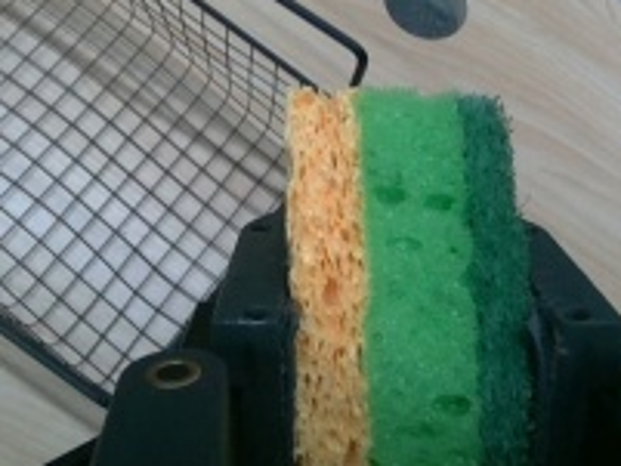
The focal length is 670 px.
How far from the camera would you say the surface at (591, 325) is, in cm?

around 7.4 cm

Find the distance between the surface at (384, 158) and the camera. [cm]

around 8.2 cm

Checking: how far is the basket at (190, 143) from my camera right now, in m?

around 0.331 m

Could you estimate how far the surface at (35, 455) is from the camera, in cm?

around 28.2 cm

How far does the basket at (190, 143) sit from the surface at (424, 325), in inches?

around 10.6 in

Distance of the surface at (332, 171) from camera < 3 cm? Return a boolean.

false

